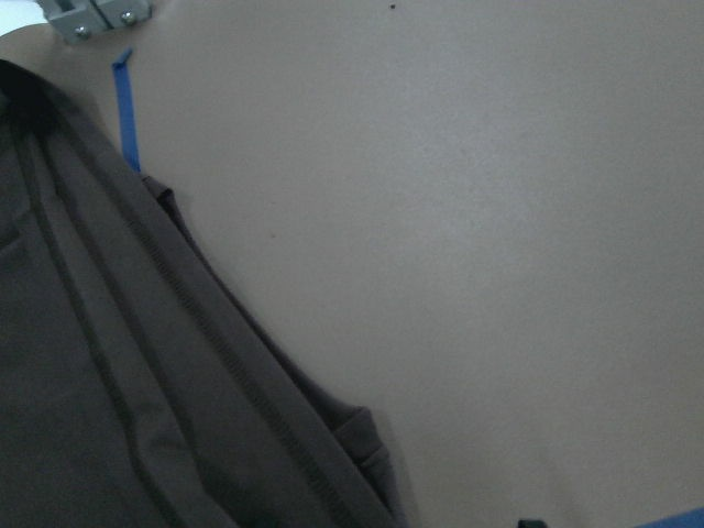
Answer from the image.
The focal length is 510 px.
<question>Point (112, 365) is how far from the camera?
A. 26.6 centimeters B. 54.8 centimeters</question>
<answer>A</answer>
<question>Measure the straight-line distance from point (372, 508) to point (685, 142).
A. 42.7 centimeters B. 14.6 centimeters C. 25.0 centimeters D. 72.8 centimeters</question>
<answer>C</answer>
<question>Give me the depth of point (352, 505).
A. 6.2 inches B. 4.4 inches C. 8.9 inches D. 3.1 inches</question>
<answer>C</answer>
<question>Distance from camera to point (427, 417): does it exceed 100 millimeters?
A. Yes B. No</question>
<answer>A</answer>
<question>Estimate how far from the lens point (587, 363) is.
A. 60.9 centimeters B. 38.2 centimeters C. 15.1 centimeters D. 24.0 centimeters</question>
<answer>D</answer>
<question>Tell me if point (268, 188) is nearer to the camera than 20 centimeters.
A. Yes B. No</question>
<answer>B</answer>
